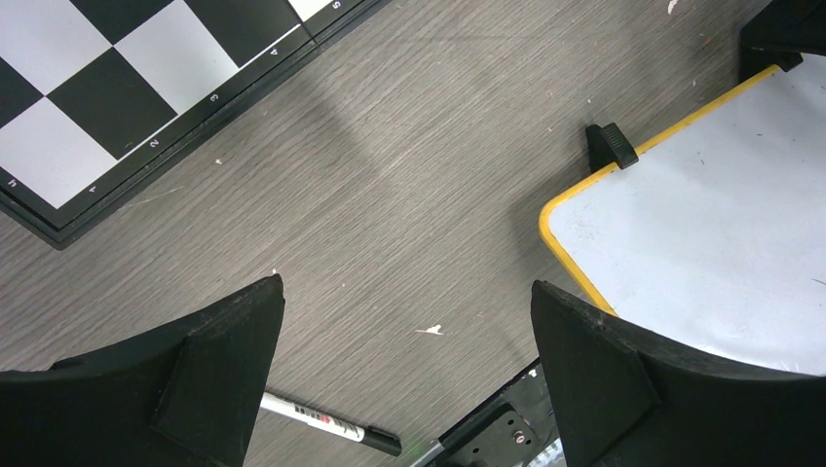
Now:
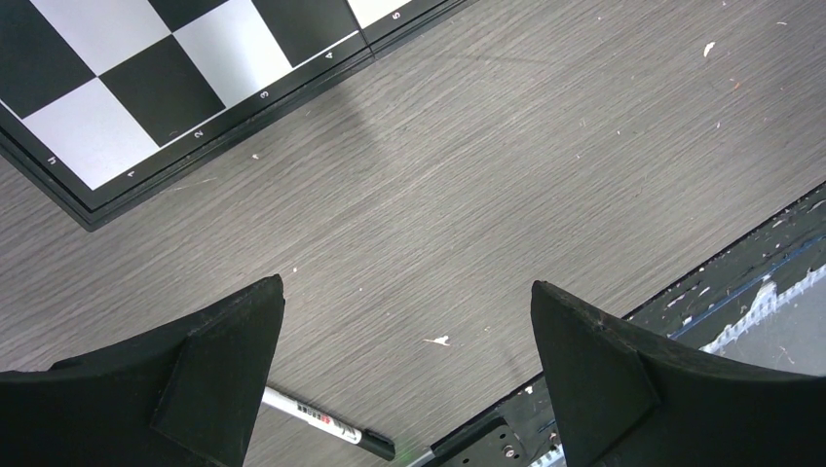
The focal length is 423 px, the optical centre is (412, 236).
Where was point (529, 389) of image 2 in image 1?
[533, 372]
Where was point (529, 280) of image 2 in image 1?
[518, 263]
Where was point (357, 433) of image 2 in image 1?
[360, 431]
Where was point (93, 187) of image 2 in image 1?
[57, 206]
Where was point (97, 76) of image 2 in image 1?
[45, 95]
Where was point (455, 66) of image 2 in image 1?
[408, 51]
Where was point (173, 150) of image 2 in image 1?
[131, 161]
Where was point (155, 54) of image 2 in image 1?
[99, 69]
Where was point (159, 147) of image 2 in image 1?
[116, 160]
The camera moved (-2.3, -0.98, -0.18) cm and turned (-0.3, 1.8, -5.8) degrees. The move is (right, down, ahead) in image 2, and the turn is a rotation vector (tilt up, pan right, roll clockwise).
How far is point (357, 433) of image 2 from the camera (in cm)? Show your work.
Same point in image 1: (360, 431)
Lens distortion: small
Without the rotation = (360, 431) rotated by (0.3, -1.8, 5.8) degrees = (327, 422)
Disparity in x = 327 − 357 = -30 px
Pixels from centre = 327 − 412 = -85 px
Depth = (focal length × move right − pixels from centre × move ahead) / disparity = (423 × (-2.3) − (-85) × (-0.18)) / (-30) = (-972.9 − 15.3) / (-30) = -988.2 / (-30) = 32.9 cm
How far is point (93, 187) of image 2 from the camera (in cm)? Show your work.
Same point in image 1: (57, 206)
Lens distortion: small
Without the rotation = (57, 206) rotated by (0.3, -1.8, 5.8) degrees = (39, 166)
Disparity in x = 39 − 93 = -54 px
Pixels from centre = 39 − 412 = -373 px
Depth = (focal length × move right − pixels from centre × move ahead) / disparity = (423 × (-2.3) − (-373) × (-0.18)) / (-54) = (-972.9 − 67.14) / (-54) = -1040.04 / (-54) = 19.3 cm
